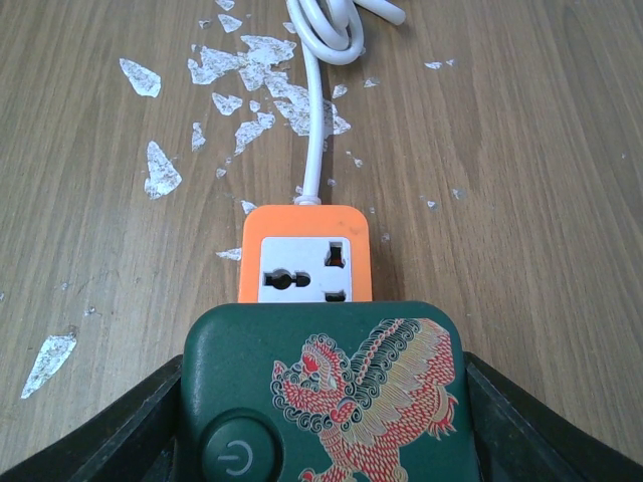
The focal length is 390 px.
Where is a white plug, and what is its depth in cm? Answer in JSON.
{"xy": [304, 270], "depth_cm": 14.6}
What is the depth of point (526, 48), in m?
0.231
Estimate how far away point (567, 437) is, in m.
0.059
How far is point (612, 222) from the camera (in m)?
0.188
